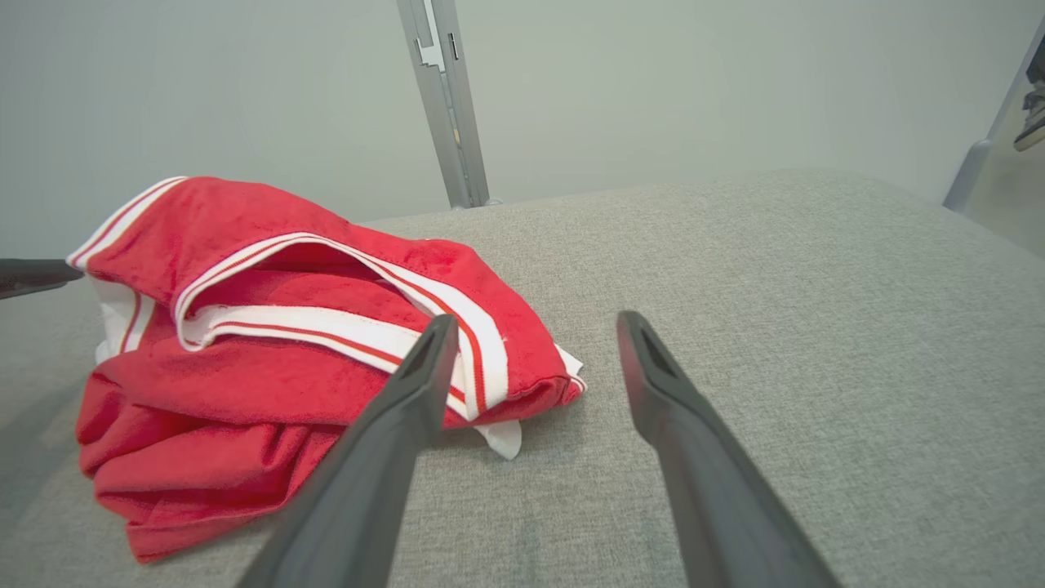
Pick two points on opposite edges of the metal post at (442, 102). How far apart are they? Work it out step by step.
True size ≈ 7.6 cm
Edges: (424, 106), (471, 97)
Size in pixels = √((471 - 424)² + (106 - 97)²) = 48 px
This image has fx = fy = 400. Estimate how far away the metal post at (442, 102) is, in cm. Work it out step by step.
Depth = focal length · true size / size in pixels = 400 · 7.6 / 48 = 63.3 cm
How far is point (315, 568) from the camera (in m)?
0.051
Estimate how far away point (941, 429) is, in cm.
16.6
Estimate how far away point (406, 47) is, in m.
0.582
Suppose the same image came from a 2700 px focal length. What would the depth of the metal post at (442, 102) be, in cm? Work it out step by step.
Depth = focal length · true size / size in pixels = 2700 · 7.6 / 48 = 427.5 cm
